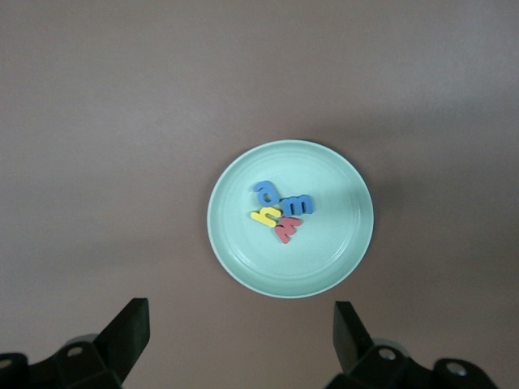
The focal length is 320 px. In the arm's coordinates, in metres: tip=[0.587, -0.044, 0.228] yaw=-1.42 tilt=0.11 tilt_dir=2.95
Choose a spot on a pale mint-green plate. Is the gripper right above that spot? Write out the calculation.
Pale mint-green plate: pixel (327, 247)
Going straight down, the gripper lands at: (260, 211)
Offset right in the picture ≈ 0.085 m
Offset up in the picture ≈ -0.049 m
Picture right, in the arm's axes = (cos(yaw), sin(yaw)) = (cos(-1.42), sin(-1.42)) = (0.150, -0.989)
Picture up, in the arm's axes = (-sin(yaw), cos(yaw)) = (0.989, 0.150)
Move = offset right × picture right + offset up × picture up = 0.085 × (0.150, -0.989) + (-0.049) × (0.989, 0.150) = (-0.036, -0.091) m
Goal = tip + move = (0.587, -0.044) + (-0.036, -0.091) = (0.551, -0.135) m
Distance to move = √((-0.036)² + (-0.091)²) = 0.098 m
Lined up (within 0.02 m)? 0.098 ≥ 0.02, so no
